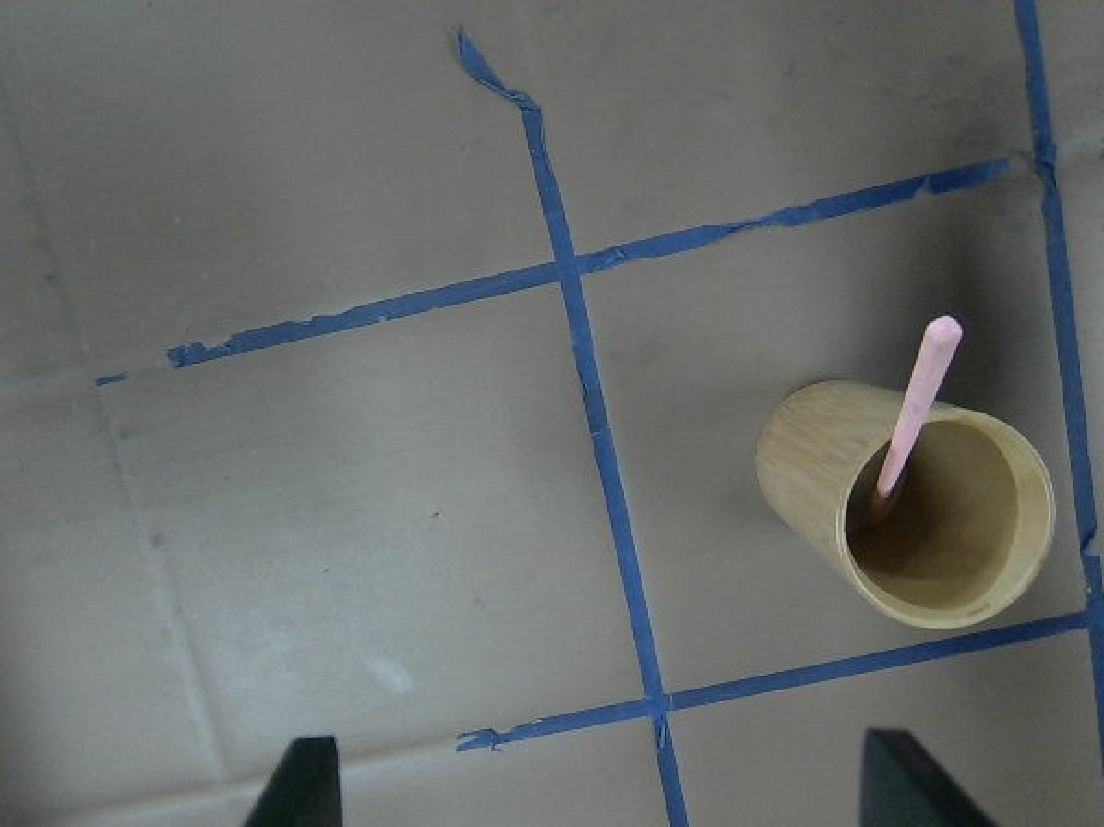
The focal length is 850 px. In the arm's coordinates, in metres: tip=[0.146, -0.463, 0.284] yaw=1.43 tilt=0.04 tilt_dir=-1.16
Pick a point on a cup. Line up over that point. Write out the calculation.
Cup: at (960, 545)
Going straight down, the gripper lands at: (575, 492)
Error right in the image ≈ 0.161 m
Error up in the image ≈ -0.010 m
Image right, in the arm's axes = (cos(yaw), sin(yaw)) = (cos(1.43), sin(1.43)) = (0.140, 0.990)
Image up, in the arm's axes = (-sin(yaw), cos(yaw)) = (-0.990, 0.140)
Move = error right × image right + error up × image up = 0.161 × (0.140, 0.990) + (-0.010) × (-0.990, 0.140) = (0.032, 0.158) m
New position = tip + move = (0.146, -0.463) + (0.032, 0.158) = (0.178, -0.305) m
Length of the move = √(0.032² + 0.158²) = 0.161 m
Lined up before moving (within 0.02 m)? 0.161 ≥ 0.02, so no
